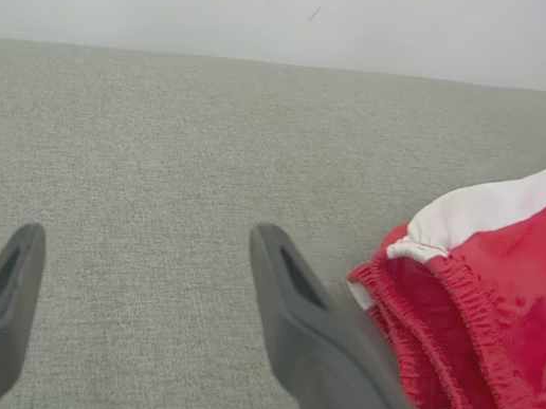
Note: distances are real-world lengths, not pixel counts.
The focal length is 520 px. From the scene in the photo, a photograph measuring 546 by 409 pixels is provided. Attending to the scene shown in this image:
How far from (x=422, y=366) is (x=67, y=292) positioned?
0.154 metres

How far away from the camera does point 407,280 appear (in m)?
0.245

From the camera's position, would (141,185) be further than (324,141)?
No

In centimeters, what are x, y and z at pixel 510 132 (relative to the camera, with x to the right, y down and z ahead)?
(19.7, -6.2, 49.7)

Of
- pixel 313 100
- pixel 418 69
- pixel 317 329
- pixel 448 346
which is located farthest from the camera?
pixel 418 69

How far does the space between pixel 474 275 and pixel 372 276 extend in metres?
0.039

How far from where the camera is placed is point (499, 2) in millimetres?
729

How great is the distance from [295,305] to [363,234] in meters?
0.236

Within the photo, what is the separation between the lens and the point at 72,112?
1.048 feet

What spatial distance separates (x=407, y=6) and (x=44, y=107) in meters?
0.519

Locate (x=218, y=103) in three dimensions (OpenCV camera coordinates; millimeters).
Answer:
(-40, -76, 386)

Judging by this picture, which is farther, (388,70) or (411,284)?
(388,70)

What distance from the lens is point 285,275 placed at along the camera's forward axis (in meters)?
0.091

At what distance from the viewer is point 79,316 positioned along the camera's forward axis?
21.7 centimetres

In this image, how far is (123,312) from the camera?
0.226 metres

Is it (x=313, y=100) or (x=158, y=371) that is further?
(x=313, y=100)

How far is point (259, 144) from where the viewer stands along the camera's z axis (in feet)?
1.160

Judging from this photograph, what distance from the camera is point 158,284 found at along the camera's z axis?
243 millimetres

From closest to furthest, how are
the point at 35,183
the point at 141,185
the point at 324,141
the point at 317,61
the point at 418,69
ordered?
the point at 35,183 < the point at 141,185 < the point at 324,141 < the point at 317,61 < the point at 418,69

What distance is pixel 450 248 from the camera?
0.245 metres

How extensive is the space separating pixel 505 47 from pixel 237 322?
2.234 feet

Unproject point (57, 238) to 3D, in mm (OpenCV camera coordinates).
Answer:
(-105, 17, 240)

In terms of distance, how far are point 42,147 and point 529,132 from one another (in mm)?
421
